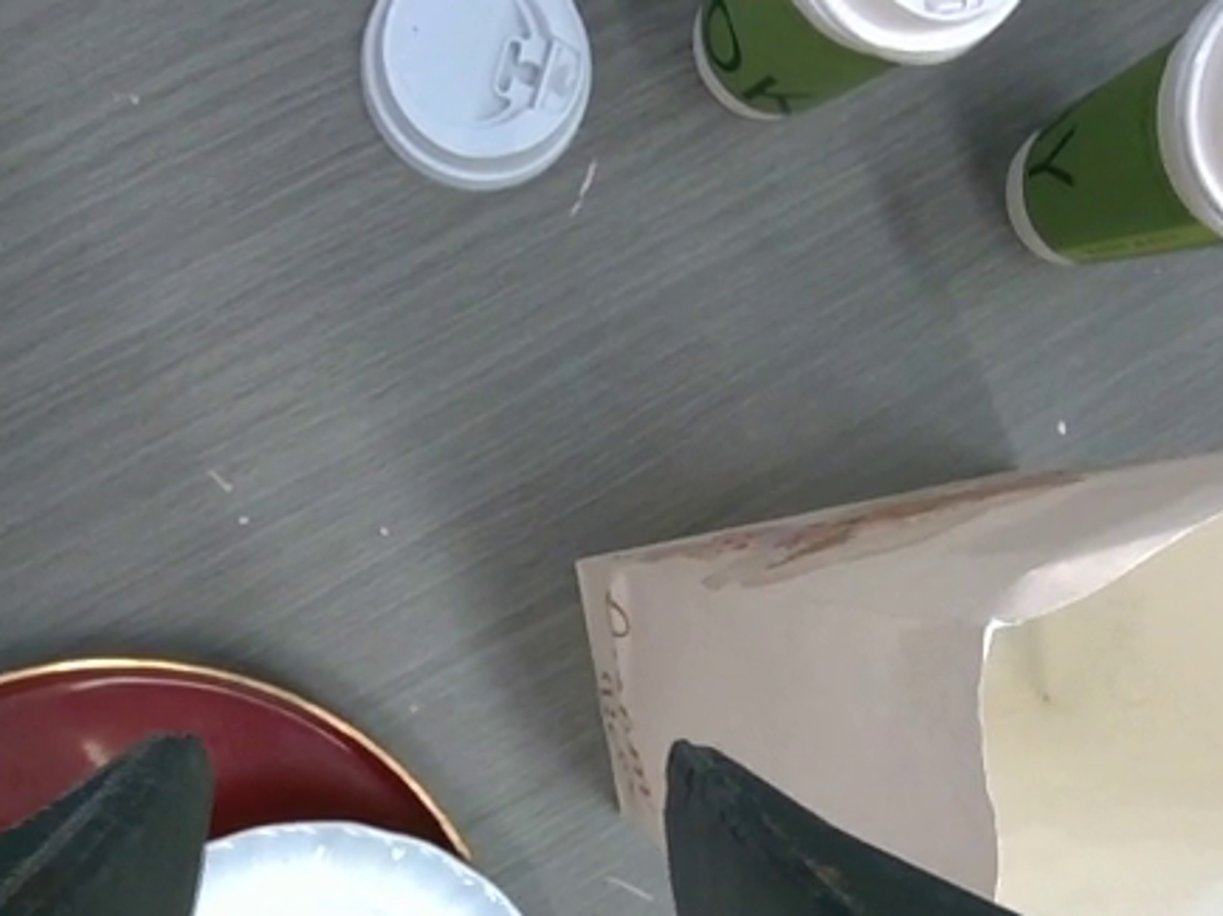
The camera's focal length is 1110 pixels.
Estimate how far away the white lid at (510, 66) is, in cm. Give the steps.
Real span ≈ 8.5 cm
Endpoints: (364, 66), (590, 66)
Span in pixels = 590 - 364 = 226 px
Distance from the camera = focal length · real span / span in pixels = 1110 · 8.5 / 226 = 41.7 cm
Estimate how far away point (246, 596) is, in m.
0.438
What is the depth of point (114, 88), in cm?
40.9
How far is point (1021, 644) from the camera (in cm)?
49.6
